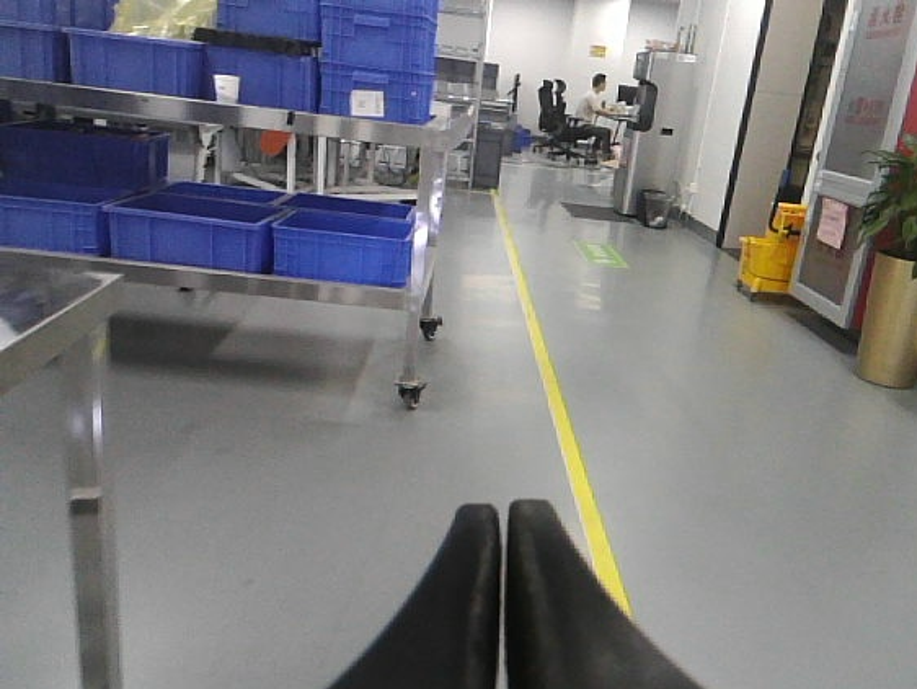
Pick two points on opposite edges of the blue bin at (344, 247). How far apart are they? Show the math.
True span: about 39.2 cm
Endpoints: (275, 240), (409, 255)
Apparent span = sqrt((409 - 275)^2 + (255 - 240)^2) = 135 px
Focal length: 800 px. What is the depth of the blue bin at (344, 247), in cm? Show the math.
Distance = focal length * true span / apparent span = 800 * 39.2 / 135 = 232.3 cm
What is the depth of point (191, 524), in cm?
179.2
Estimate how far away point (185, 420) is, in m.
2.258
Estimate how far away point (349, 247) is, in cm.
237.0
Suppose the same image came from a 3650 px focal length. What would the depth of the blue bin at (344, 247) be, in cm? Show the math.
Distance = focal length * true span / apparent span = 3650 * 39.2 / 135 = 1059.9 cm
